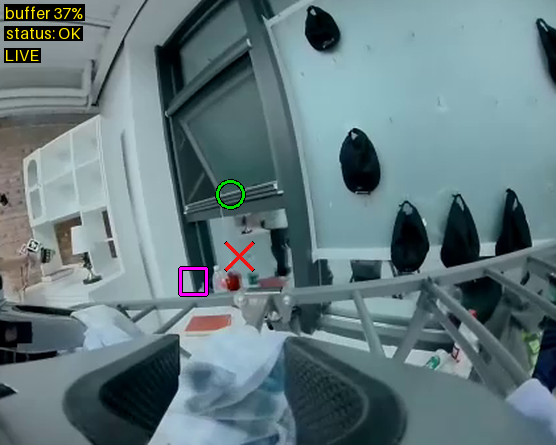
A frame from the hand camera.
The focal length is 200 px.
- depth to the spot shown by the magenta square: 1384mm
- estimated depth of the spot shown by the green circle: 1082mm
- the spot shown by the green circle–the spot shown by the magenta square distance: 778mm
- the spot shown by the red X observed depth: 1447mm
